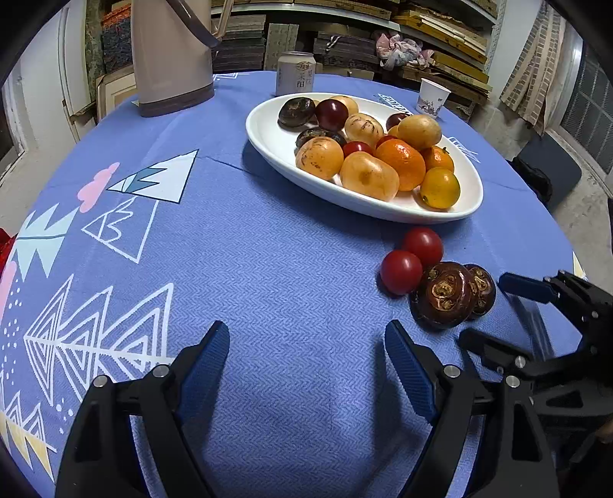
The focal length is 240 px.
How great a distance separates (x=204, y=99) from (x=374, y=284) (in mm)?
426

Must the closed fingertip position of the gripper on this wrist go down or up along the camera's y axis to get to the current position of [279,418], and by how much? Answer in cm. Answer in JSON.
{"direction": "down", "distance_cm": 4.3}

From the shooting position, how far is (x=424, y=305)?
12.7 cm

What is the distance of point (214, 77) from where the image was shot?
1.361 feet

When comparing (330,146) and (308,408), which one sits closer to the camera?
(308,408)

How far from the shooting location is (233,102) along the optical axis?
12.58 inches

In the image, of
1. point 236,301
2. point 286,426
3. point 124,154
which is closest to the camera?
point 286,426

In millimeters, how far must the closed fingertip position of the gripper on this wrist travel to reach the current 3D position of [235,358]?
45

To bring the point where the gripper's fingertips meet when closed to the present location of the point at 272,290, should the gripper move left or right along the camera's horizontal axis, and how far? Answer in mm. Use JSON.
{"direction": "left", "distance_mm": 20}

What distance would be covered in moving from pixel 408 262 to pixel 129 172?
0.932 ft

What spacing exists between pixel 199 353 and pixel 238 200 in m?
0.128

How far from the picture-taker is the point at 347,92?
405mm

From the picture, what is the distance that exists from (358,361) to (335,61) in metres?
1.451

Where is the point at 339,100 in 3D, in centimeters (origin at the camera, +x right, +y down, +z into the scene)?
(4.0, -20.1, 24.3)

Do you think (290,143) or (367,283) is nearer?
(367,283)

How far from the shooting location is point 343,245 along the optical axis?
6.40 inches

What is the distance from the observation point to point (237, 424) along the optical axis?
0.303 feet

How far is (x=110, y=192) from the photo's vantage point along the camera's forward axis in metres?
0.175

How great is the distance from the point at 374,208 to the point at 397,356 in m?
0.090

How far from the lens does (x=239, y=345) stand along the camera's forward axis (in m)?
0.116

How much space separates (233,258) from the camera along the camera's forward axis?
0.147m

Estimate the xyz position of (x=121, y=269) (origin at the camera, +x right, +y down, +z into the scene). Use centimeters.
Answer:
(-13.4, 0.6, 13.1)

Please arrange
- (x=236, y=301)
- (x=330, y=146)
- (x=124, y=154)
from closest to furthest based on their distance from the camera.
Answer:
(x=236, y=301) → (x=330, y=146) → (x=124, y=154)

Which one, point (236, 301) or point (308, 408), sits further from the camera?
point (236, 301)

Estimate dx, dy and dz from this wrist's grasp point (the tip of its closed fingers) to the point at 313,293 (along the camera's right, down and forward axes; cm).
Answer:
(0.4, -1.6, 0.9)

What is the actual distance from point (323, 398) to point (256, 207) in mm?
140

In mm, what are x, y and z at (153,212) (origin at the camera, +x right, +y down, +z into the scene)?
(-129, -41, 164)
